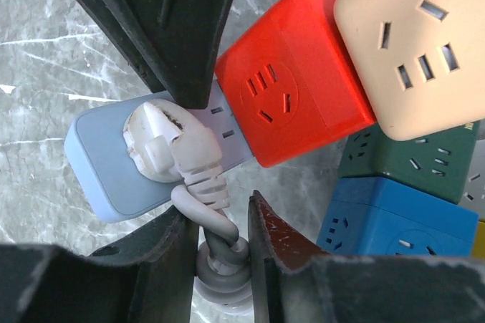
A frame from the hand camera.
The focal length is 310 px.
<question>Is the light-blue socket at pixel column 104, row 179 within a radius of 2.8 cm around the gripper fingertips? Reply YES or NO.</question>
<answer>NO.</answer>
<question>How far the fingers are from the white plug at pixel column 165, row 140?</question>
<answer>5.0 cm.</answer>
